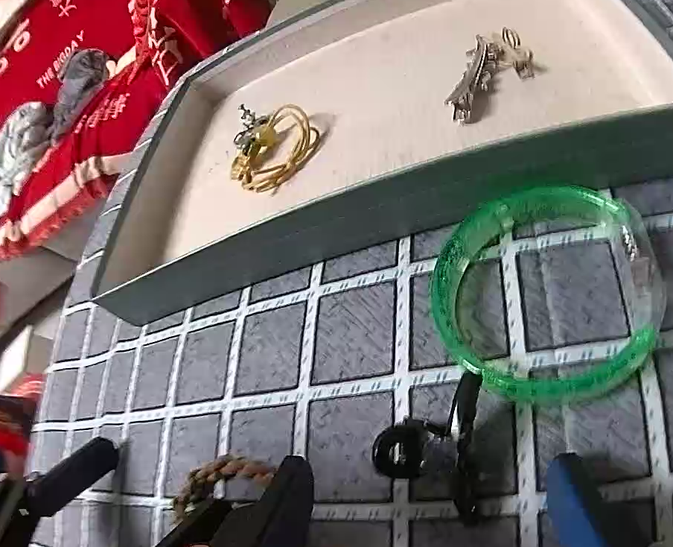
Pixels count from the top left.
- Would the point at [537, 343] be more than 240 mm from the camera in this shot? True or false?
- False.
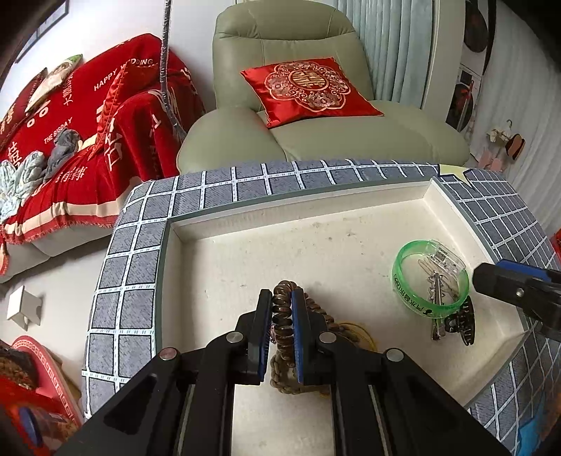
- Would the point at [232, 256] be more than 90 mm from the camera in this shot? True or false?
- True.
